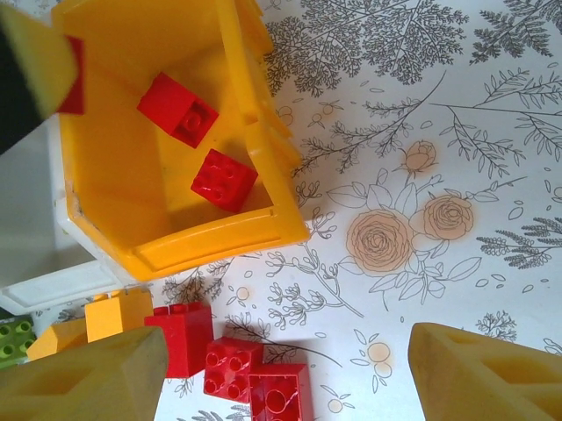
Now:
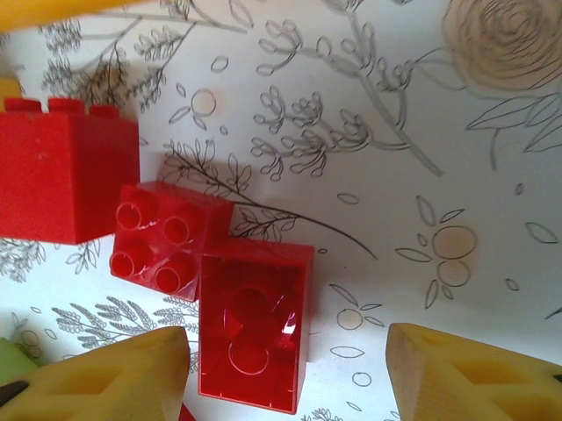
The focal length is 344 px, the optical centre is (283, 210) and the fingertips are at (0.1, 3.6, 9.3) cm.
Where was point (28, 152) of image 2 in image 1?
[166, 334]
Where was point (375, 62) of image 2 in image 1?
[320, 266]
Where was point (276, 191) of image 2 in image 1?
[284, 335]
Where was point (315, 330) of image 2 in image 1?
[317, 416]
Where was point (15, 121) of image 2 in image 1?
[159, 320]
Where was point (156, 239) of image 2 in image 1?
[226, 370]
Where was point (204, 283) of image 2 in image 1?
[251, 391]
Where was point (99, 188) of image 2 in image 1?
[196, 346]
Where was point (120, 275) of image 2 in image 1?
[209, 393]
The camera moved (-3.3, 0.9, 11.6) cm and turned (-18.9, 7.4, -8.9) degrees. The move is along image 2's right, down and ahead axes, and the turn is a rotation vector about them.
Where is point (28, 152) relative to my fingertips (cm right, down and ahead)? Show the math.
In image 1: (166, 334)
Lens distortion: small
Corrected for the turn = (166, 334) rotated by (18.9, -7.4, 8.9) degrees = (112, 197)
Disparity in x = 112 − 28 = 84 px
Pixels from centre = 112 − 283 = -171 px
Depth = (focal length × move right − pixels from centre × move ahead) ÷ disparity = (344 × (-3.3) − (-171) × 11.6) ÷ 84 = (-1135.2 − (-1983.6)) ÷ 84 = 848.4 ÷ 84 = 10.1 cm
Right of the camera = (x − centre x) × depth ÷ focal length = (28 − 283) × 10.1 ÷ 344 = -7.5 cm
Down from the camera = (y − centre y) × depth ÷ focal length = (152 − 210) × 10.1 ÷ 344 = -1.7 cm
From the fingertips = (right, down, depth) − fingertips = (-7.5, -1.7, 10.1) − (0.1, 3.6, 9.3) = (-7.6, -5.3, 0.8) cm
Between the fingers? no
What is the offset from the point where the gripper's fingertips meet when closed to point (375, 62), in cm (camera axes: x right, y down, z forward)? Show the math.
In image 1: (320, 266)
Lens distortion: small
Corrected for the turn = (320, 266) rotated by (18.9, -7.4, 8.9) degrees = (275, 153)
Disparity in x = 275 − 375 = -100 px
Pixels from centre = 275 − 283 = -8 px
Depth = (focal length × move right − pixels from centre × move ahead) ÷ disparity = (344 × (-3.3) − (-8) × 11.6) ÷ (-100) = (-1135.2 − (-92.8)) ÷ (-100) = -1042.4 ÷ (-100) = 10.4 cm
Right of the camera = (x − centre x) × depth ÷ focal length = (375 − 283) × 10.4 ÷ 344 = 2.8 cm
Down from the camera = (y − centre y) × depth ÷ focal length = (62 − 210) × 10.4 ÷ 344 = -4.5 cm
From the fingertips = (right, down, depth) − fingertips = (2.8, -4.5, 10.4) − (0.1, 3.6, 9.3) = (2.7, -8.1, 1.1) cm
Between the fingers? no
